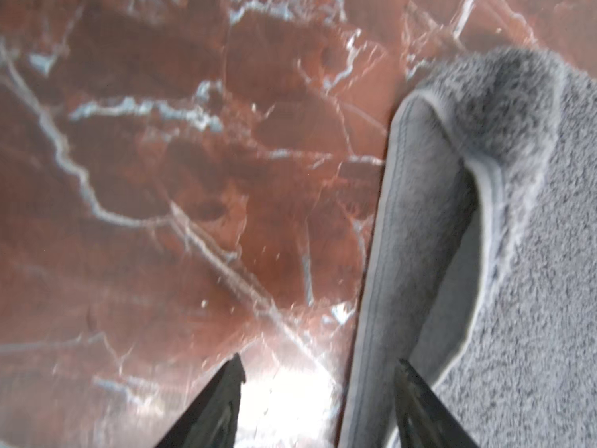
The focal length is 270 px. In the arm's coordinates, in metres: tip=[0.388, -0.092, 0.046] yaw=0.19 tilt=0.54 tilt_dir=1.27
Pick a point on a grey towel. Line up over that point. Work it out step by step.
Grey towel: pixel (550, 337)
Spot straight below the gripper: (293, 335)
Error right in the image: about 0.142 m
Error up in the image: about -0.010 m
Image right, in the arm's axes = (cos(yaw), sin(yaw)) = (cos(0.19), sin(0.19)) = (0.982, 0.189)
Image up, in the arm's axes = (-sin(yaw), cos(yaw)) = (-0.189, 0.982)
Move = error right * image right + error up * image up = 0.142 * (0.982, 0.189) + (-0.010) * (-0.189, 0.982) = (0.141, 0.017) m
New position = tip + move = (0.388, -0.092) + (0.141, 0.017) = (0.529, -0.075) m
Length of the move = sqrt(0.141^2 + 0.017^2) = 0.142 m
Lined up to begin with (within 0.02 m)? 0.142 >= 0.02, so no
